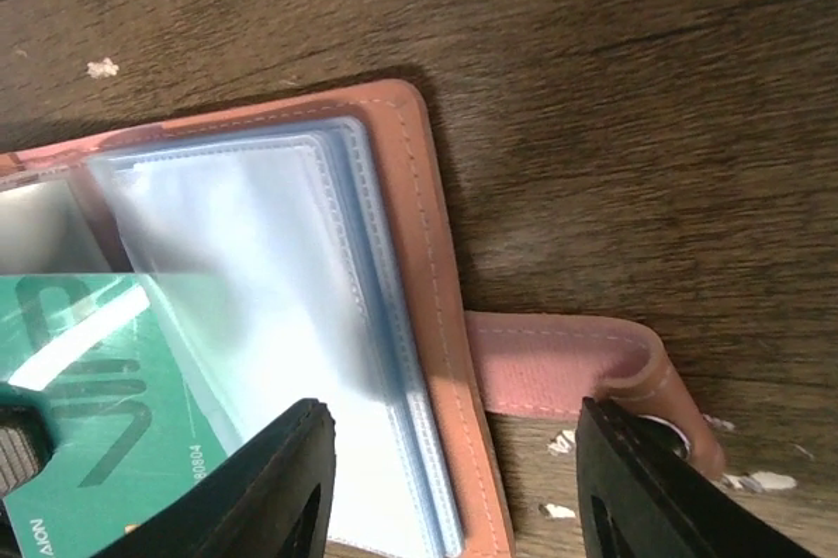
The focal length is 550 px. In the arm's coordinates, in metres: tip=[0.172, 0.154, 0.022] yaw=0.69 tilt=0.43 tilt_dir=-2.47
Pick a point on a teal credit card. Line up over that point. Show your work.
Teal credit card: pixel (86, 354)
Where the gripper would land: (471, 408)
Offset right in the image ≈ -0.083 m
Offset up in the image ≈ -0.002 m
Image right, in the arm's axes = (cos(yaw), sin(yaw)) = (cos(0.69), sin(0.69)) = (0.771, 0.637)
Image up, in the arm's axes = (-sin(yaw), cos(yaw)) = (-0.637, 0.771)
Move = offset right × image right + offset up × image up = -0.083 × (0.771, 0.637) + (-0.002) × (-0.637, 0.771) = (-0.063, -0.054) m
New position = tip + move = (0.172, 0.154) + (-0.063, -0.054) = (0.109, 0.100) m
Length of the move = √((-0.063)² + (-0.054)²) = 0.083 m
Already lined up (within 0.02 m)? 0.083 ≥ 0.02, so no
